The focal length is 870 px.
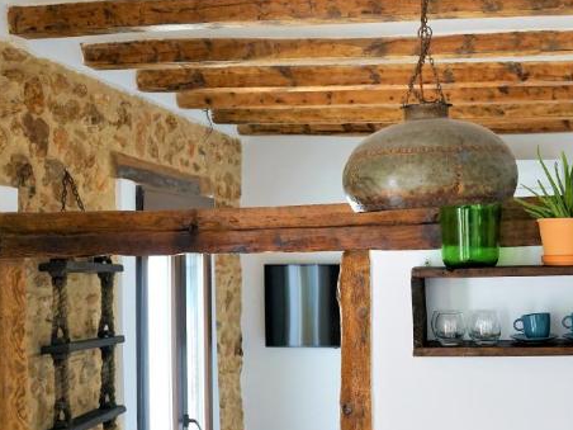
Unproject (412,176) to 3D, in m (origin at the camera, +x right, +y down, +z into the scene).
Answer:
(0.22, -0.07, 1.49)

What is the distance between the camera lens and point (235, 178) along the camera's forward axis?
5.61 m

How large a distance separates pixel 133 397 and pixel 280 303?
1801 millimetres

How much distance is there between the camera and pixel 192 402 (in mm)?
5023

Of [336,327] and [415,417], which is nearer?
[415,417]

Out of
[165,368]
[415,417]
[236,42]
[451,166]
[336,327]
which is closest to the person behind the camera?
[451,166]

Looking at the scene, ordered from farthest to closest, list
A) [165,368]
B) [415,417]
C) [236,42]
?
[165,368] > [236,42] > [415,417]

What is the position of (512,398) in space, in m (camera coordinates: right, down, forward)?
(0.68, 0.56, 2.57)

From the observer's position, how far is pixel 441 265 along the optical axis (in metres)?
2.55

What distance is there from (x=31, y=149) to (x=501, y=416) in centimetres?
187

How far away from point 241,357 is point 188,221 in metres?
3.00

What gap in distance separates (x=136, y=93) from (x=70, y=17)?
111cm

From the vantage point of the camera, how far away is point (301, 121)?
16.1 ft

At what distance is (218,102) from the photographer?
4443 millimetres

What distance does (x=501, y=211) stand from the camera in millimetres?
2498

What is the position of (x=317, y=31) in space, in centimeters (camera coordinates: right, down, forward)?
(12, -71, 342)

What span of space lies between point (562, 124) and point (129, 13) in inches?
123

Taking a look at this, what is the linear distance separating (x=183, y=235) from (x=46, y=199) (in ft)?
2.43

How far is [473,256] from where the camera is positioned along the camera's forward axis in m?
2.43

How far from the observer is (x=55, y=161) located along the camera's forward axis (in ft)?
11.1

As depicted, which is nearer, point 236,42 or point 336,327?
point 236,42

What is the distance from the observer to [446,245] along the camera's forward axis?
2.48 meters
